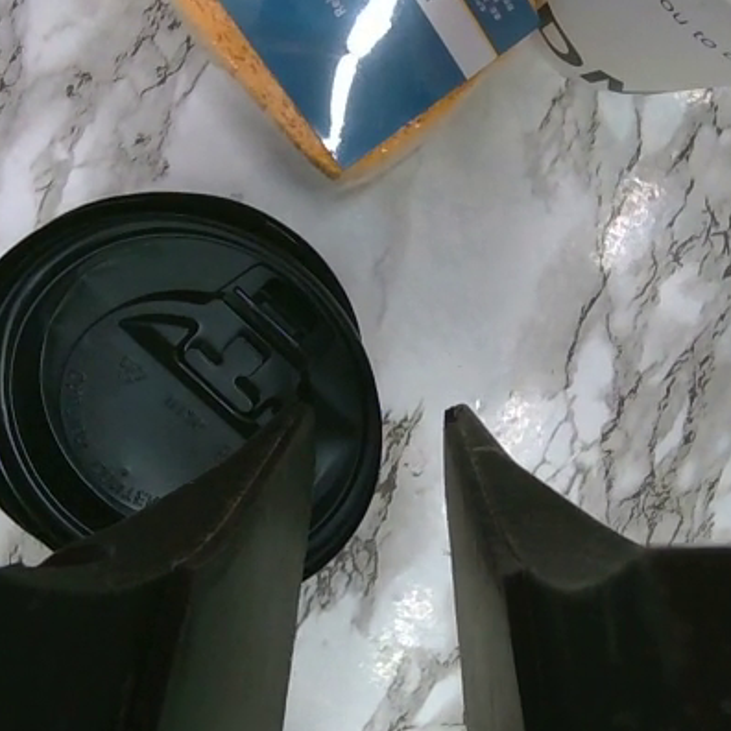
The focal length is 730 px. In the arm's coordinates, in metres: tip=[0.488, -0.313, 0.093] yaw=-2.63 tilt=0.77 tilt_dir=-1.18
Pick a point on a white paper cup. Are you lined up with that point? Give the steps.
White paper cup: pixel (648, 11)
Where the gripper would land if it went straight down: (371, 400)
Offset right in the picture ≈ 0.049 m
Offset up in the picture ≈ 0.078 m
Picture right, in the arm's axes = (cos(yaw), sin(yaw)) = (cos(-2.63), sin(-2.63)) = (-0.872, -0.490)
Picture up, in the arm's axes = (-sin(yaw), cos(yaw)) = (0.490, -0.872)
Move = offset right * picture right + offset up * picture up = 0.049 * (-0.872, -0.490) + 0.078 * (0.490, -0.872) = (-0.005, -0.092) m
Target = tip + move = (0.488, -0.313) + (-0.005, -0.092) = (0.483, -0.405) m
Distance to move = sqrt((-0.005)^2 + (-0.092)^2) = 0.092 m
Lined up (within 0.02 m)? 0.092 >= 0.02, so no
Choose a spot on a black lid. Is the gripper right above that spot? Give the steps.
Black lid: pixel (139, 335)
Where the gripper would land if it went straight down: (371, 400)
Offset right in the picture ≈ -0.053 m
Offset up in the picture ≈ 0.016 m
Picture right, in the arm's axes = (cos(yaw), sin(yaw)) = (cos(-2.63), sin(-2.63)) = (-0.872, -0.490)
Picture up, in the arm's axes = (-sin(yaw), cos(yaw)) = (0.490, -0.872)
Move = offset right * picture right + offset up * picture up = -0.053 * (-0.872, -0.490) + 0.016 * (0.490, -0.872) = (0.054, 0.012) m
Target = tip + move = (0.488, -0.313) + (0.054, 0.012) = (0.542, -0.301) m
Distance to move = sqrt(0.054^2 + 0.012^2) = 0.055 m
Lined up (within 0.02 m)? 0.055 >= 0.02, so no
